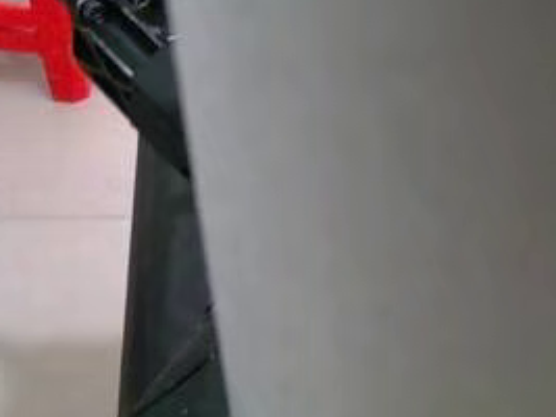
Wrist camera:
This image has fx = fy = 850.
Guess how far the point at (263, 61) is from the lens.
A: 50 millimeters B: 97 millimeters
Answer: A
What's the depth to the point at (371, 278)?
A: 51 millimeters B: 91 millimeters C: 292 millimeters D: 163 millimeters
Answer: A
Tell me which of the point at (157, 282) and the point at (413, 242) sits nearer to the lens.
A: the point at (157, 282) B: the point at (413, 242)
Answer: B
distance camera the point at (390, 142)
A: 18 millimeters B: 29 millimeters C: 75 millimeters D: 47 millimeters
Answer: D
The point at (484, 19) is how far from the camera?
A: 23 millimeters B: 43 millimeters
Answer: B
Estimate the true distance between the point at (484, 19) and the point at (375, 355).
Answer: 22 millimeters
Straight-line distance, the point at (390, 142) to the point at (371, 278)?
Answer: 9 millimeters
